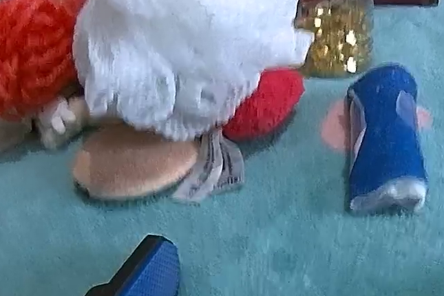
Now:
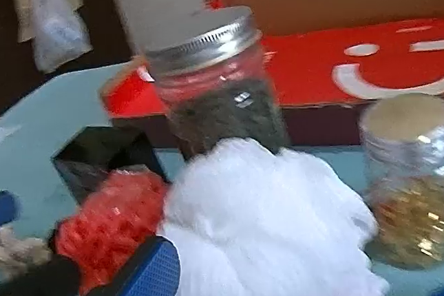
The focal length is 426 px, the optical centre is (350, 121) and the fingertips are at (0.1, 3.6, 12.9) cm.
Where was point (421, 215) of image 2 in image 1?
[337, 29]
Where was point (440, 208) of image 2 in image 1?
[355, 26]
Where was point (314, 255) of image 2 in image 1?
out of view
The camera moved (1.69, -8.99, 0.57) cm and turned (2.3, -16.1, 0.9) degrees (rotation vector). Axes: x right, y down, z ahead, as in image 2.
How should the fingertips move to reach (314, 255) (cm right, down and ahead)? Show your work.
Same point in image 1: out of view, so can't triangulate
Estimated depth ≈ 12.6 cm
Right of the camera = (x - centre x) × depth / focal length = (314 - 350) × 12.6 / 426 = -1.1 cm
Down from the camera = (y - centre y) × depth / focal length = (255 - 121) × 12.6 / 426 = 4.0 cm
Offset = (right, down, depth) - fingertips = (-1.1, 4.0, 12.6) - (0.1, 3.6, 12.9) = (-1.2, 0.4, -0.3) cm
Is that point where the fingertips would close? yes
